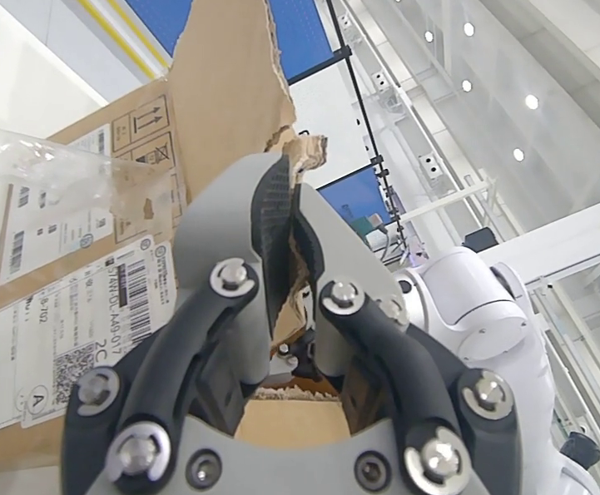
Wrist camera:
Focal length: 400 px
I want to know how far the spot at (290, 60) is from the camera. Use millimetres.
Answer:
2513mm.
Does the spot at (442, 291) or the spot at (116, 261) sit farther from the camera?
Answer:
The spot at (442, 291).
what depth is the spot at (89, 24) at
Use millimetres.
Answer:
1764mm.
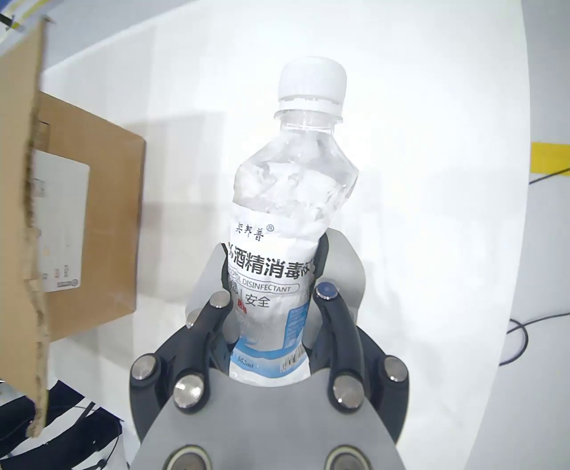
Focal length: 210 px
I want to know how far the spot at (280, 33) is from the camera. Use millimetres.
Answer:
212mm.
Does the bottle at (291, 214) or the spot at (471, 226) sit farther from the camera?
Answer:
The spot at (471, 226).
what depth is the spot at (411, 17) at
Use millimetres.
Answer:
172mm.
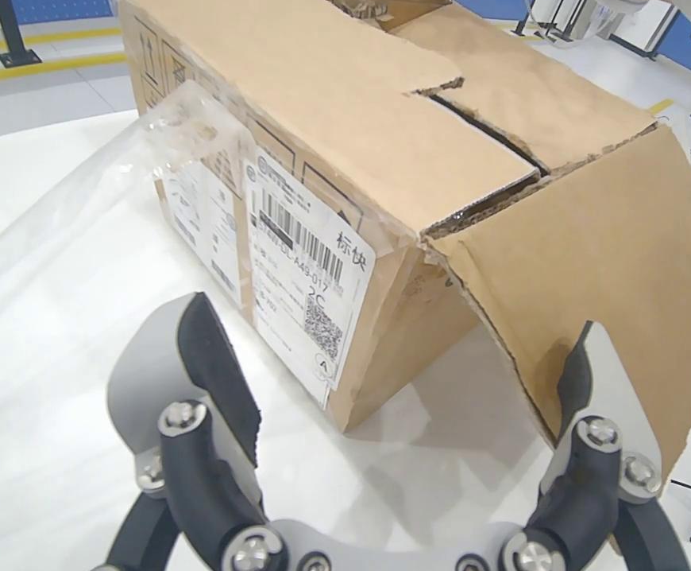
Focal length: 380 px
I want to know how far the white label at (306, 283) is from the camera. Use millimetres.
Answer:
184mm.
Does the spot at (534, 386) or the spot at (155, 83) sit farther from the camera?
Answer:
The spot at (155, 83).
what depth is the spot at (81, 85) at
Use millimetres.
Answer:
1643mm.
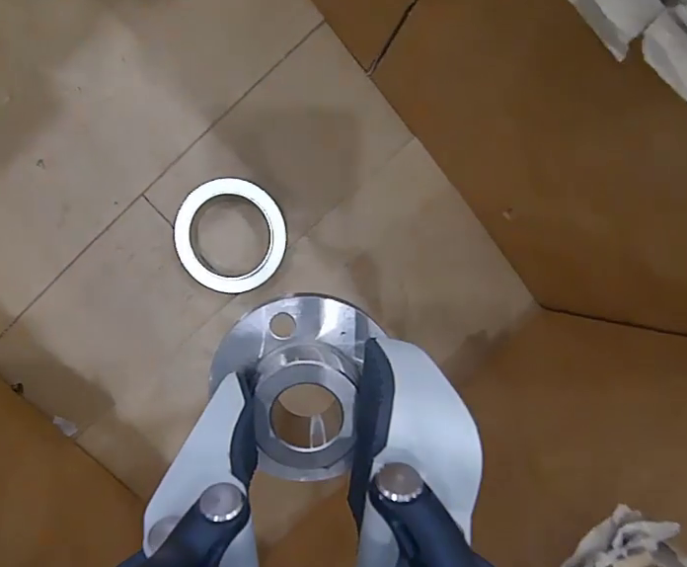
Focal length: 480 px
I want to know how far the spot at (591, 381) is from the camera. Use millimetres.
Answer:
183mm.
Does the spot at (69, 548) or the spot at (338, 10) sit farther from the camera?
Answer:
The spot at (338, 10).
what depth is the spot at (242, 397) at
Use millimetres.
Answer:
104mm.
